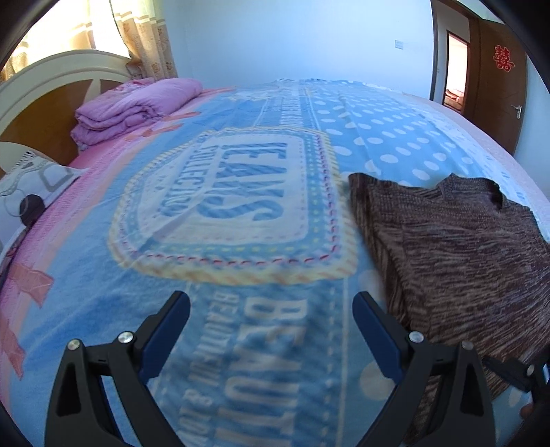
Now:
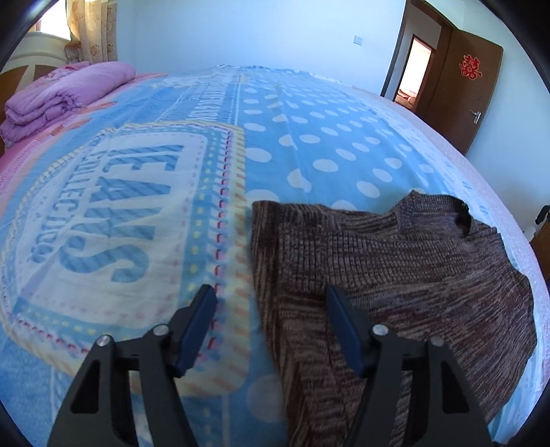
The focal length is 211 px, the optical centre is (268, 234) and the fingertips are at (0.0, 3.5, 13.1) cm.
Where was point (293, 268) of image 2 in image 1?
[378, 207]
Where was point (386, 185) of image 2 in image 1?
[434, 172]
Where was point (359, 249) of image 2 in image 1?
[416, 202]
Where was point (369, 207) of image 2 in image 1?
[422, 184]
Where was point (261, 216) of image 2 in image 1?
[356, 181]
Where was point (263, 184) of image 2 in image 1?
[350, 168]
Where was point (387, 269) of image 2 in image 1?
[435, 215]
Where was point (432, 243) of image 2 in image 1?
[467, 206]
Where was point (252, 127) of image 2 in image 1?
[332, 131]
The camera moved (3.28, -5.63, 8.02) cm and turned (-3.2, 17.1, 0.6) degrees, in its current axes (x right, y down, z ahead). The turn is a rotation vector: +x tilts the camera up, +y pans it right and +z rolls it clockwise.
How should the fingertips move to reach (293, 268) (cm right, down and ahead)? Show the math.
In image 1: (378, 207)
Lens distortion: noticeable, but triangulation still works here
Without the rotation = (378, 207) rotated by (3.2, -17.1, -0.6) degrees = (307, 197)
Shift in y = 197 - 268 = -71 px
Pixels from centre = 197 - 234 = -37 px
Depth = (focal length × move down - pixels from centre × move ahead) / shift = (211 × (-5.63) - (-37) × 8.02) / (-71) = (-1187.93 - (-296.74)) / (-71) = -891.19 / (-71) = 12.6 cm
Right of the camera = (x - centre x) × depth / focal length = (293 - 268) × 12.6 / 211 = 1.5 cm
Down from the camera = (y - centre y) × depth / focal length = (268 - 234) × 12.6 / 211 = 2.0 cm
Offset = (right, down, depth) - fingertips = (1.5, 2.0, 12.6) - (0.0, 3.5, 13.1) = (1.5, -1.5, -0.5) cm
Would the fingertips close on that exact spot? maybe
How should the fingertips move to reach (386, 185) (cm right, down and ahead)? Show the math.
In image 1: (434, 172)
Lens distortion: too large to triangulate
Depth ≈ 23.3 cm
Right of the camera ≈ 14.9 cm
Down from the camera ≈ -6.3 cm
Offset = (right, down, depth) - fingertips = (14.9, -6.3, 23.3) - (0.0, 3.5, 13.1) = (14.9, -9.8, 10.2) cm
Would the fingertips close on that exact spot? no
